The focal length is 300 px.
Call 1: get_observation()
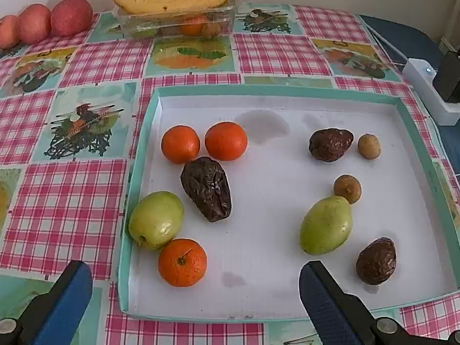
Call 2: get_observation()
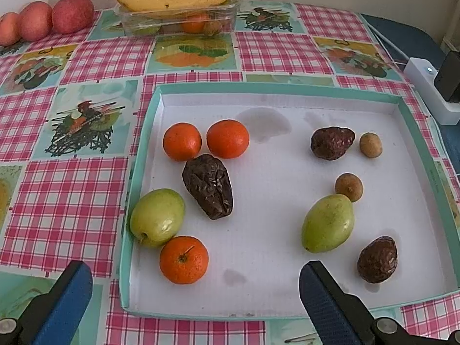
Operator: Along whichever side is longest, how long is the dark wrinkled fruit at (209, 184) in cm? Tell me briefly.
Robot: 5.5 cm, roughly.
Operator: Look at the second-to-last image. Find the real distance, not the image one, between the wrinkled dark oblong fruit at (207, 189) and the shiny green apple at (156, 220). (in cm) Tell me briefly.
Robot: Just about 4.9 cm.
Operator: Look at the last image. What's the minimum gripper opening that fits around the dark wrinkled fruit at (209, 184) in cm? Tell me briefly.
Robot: Somewhere near 3.4 cm.
